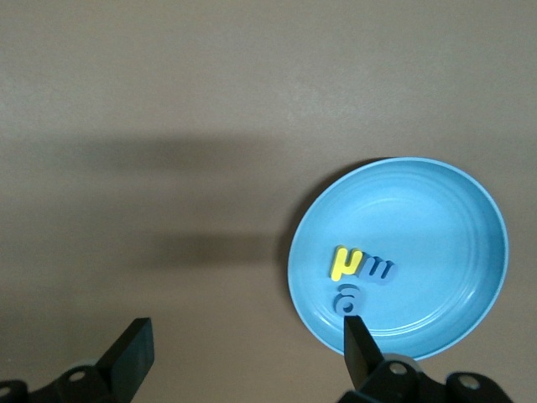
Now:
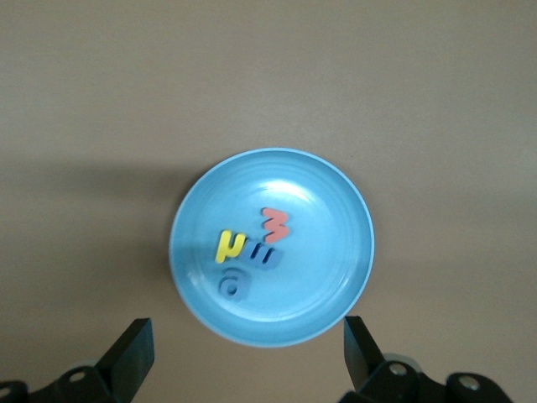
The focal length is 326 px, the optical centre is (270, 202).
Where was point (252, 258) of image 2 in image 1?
[370, 274]
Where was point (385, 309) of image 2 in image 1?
[509, 317]
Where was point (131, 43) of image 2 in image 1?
[233, 53]
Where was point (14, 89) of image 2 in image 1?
[117, 115]
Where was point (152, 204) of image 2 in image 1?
[262, 224]
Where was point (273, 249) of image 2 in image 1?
[392, 264]
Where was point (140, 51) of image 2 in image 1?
[243, 61]
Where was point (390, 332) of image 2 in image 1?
[514, 340]
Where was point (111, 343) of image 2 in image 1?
[225, 364]
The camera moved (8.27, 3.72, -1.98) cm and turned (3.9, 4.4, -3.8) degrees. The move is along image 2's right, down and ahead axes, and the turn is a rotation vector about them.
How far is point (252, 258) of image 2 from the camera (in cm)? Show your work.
In image 1: (370, 274)
Lens distortion: small
Corrected for the turn = (370, 274) rotated by (-3.9, -4.4, 3.8) degrees = (339, 302)
Disparity in x = 339 − 252 = 87 px
Pixels from centre = 339 − 270 = 69 px
Depth = (focal length × move right − pixels from centre × move ahead) / disparity = (326 × 8.27 − 69 × (-1.98)) / 87 = (2696.02 − (-136.62)) / 87 = 2832.64 / 87 = 32.6 cm
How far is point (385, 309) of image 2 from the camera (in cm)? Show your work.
In image 1: (509, 317)
Lens distortion: small
Corrected for the turn = (509, 317) rotated by (-3.9, -4.4, 3.8) degrees = (470, 351)
Disparity in x = 470 − 385 = 85 px
Pixels from centre = 470 − 270 = 200 px
Depth = (focal length × move right − pixels from centre × move ahead) / disparity = (326 × 8.27 − 200 × (-1.98)) / 85 = (2696.02 − (-396)) / 85 = 3092.02 / 85 = 36.4 cm
